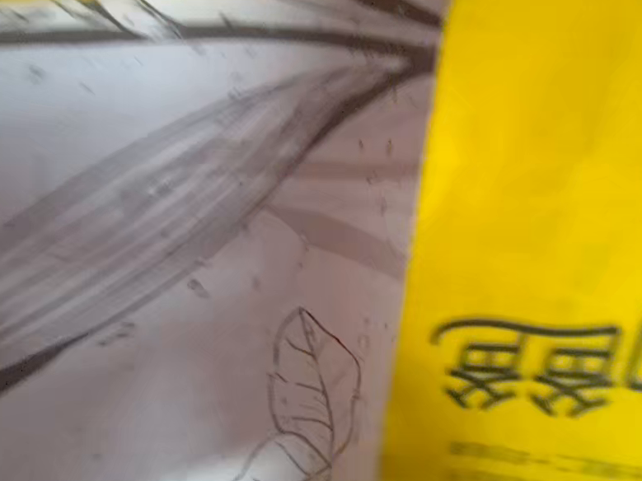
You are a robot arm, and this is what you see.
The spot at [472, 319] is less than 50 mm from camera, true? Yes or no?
no

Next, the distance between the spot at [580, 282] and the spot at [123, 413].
115 mm

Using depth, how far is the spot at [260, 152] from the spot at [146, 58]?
41 mm

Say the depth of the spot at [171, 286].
158 mm

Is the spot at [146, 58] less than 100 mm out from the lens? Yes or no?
no

